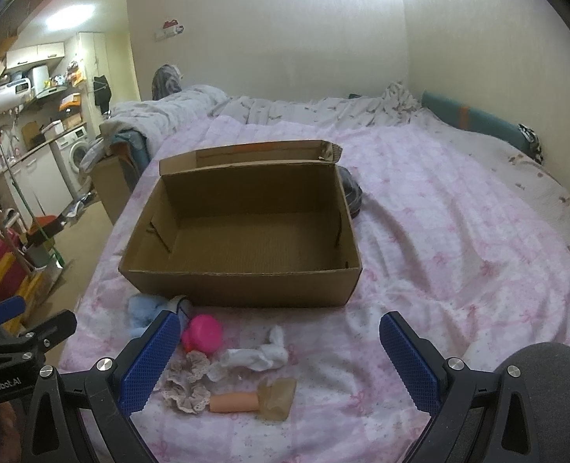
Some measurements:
1. How far from the camera would you say the spot at (299, 261) is?
353 millimetres.
2. Would the spot at (338, 384) be farther from the viewpoint than the spot at (241, 332)?
No.
3. Determine whether the peach cylinder seen at (233, 402) or the spot at (450, 253) is closer to the camera.
The peach cylinder seen at (233, 402).
4. Range to the spot at (354, 81)?
1452 millimetres.
